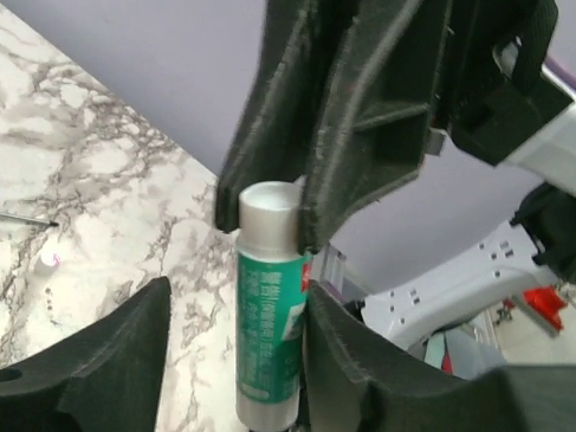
Compared with the surface at 513,226, the surface at 193,39 is farther from the lens by 23.6 centimeters.
Compared with the surface at 86,391, the surface at 121,84 is farther from the lens by 70.1 centimeters.
Compared with the surface at 496,78, the surface at 301,427 is farther from the lens by 33.6 centimeters.
The surface at 446,237 sits 83.0 centimeters from the camera.
